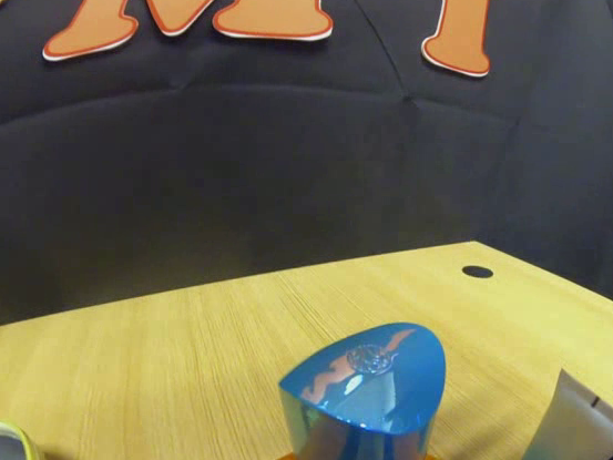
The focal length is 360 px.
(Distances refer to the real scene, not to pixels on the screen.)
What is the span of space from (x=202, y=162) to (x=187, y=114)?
0.252ft

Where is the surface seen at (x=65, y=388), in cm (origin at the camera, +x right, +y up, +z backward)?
(-28.7, -17.8, -30.0)

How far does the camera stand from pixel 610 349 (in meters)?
0.30

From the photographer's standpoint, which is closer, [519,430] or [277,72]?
[519,430]

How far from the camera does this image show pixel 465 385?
0.920 feet

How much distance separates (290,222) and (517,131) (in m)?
0.54

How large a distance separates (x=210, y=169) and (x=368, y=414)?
0.44 metres

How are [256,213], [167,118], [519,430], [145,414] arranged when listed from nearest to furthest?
[519,430], [145,414], [167,118], [256,213]

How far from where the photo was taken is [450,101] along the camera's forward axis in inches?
22.22

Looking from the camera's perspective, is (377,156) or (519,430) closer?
(519,430)

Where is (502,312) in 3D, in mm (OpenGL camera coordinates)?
(264, -117, -413)

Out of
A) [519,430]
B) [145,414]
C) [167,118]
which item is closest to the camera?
[519,430]

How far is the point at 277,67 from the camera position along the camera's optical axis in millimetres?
439

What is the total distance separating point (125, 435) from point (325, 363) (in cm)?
27.6

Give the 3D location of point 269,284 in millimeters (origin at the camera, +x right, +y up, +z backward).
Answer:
(-56, -91, -530)

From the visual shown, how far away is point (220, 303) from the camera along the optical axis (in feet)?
1.57

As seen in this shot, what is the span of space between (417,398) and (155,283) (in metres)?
0.49

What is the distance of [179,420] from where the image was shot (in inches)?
10.19

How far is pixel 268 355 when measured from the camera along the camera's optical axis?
1.160ft

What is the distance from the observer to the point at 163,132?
41.8cm

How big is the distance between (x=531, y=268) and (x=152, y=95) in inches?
27.19

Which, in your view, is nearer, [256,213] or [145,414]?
[145,414]

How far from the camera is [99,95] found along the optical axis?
360 mm
